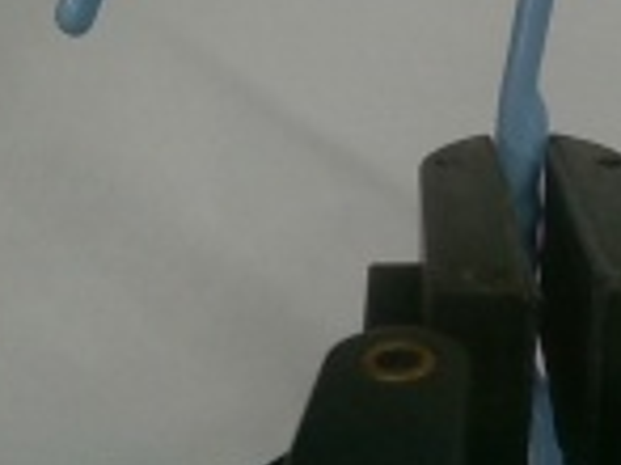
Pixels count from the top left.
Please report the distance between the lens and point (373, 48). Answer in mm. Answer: Looks like 198 mm.
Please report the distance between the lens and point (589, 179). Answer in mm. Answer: Looks like 94 mm.
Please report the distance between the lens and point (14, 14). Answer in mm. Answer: Looks like 219 mm.
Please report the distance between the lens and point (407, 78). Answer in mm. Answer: Looks like 194 mm.
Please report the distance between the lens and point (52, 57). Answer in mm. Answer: Looks like 213 mm.
